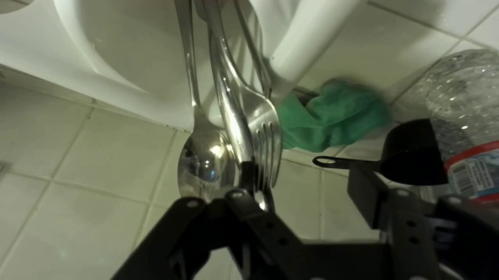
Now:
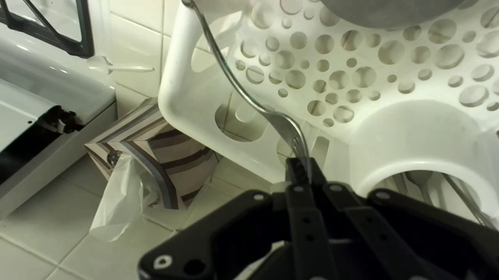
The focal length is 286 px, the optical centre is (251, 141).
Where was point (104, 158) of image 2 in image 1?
out of view
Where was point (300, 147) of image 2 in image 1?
moved
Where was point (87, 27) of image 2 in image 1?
out of view
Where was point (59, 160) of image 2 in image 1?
out of view
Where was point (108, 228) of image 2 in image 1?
out of view
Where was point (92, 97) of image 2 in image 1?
out of view
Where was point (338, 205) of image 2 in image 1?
on the gripper
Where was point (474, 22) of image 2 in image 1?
out of view
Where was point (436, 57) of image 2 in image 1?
out of view
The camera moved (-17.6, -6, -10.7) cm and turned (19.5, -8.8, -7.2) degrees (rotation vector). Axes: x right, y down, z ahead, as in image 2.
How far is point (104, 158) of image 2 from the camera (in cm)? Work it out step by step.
Match in image 1: out of view, so can't triangulate
Depth by eye: about 36.1 cm
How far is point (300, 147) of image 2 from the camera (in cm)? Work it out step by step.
Match in image 1: it moved, so can't triangulate
Depth by eye: about 16.2 cm
